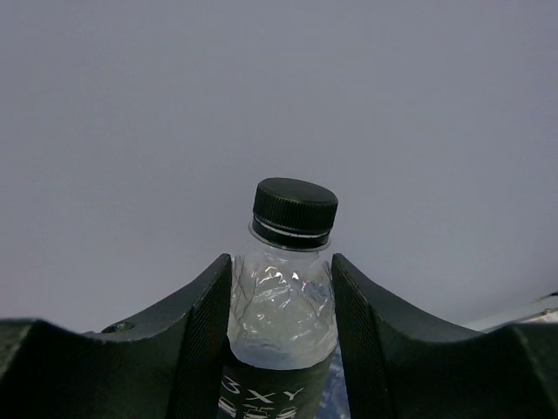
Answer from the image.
[INFO] the spot at pixel 212,58 distance from viewpoint: 32.0 cm
[INFO] depth of the black-labelled bottle at 283,305: 13.6 cm
[INFO] the spot at pixel 193,59 depth value: 31.8 cm
[INFO] est. distance the spot at pixel 153,289 to the black-labelled bottle at 283,305: 36.5 cm
[INFO] the spot at pixel 500,274 distance from lens: 55.5 cm
[INFO] 3D distance between the spot at pixel 491,216 and the spot at pixel 43,130: 55.3 cm
